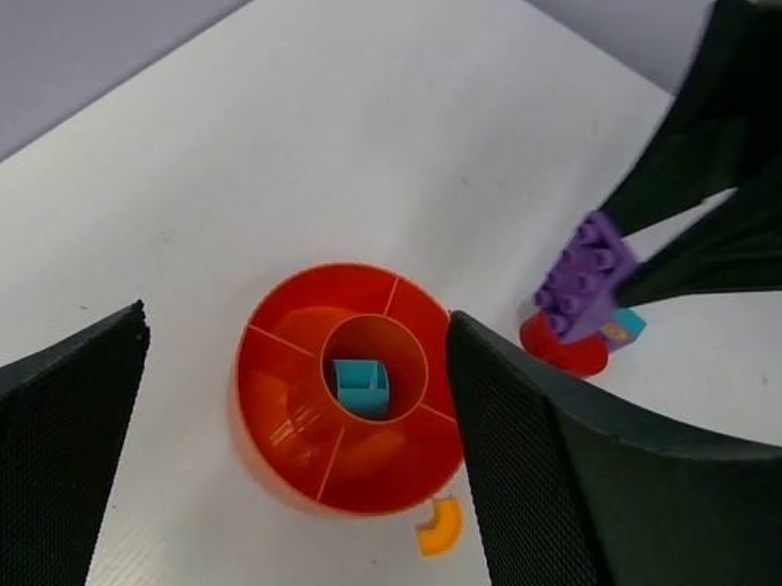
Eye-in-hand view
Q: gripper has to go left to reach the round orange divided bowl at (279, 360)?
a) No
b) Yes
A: b
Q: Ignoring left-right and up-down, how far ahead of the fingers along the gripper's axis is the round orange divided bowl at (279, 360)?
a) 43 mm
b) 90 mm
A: b
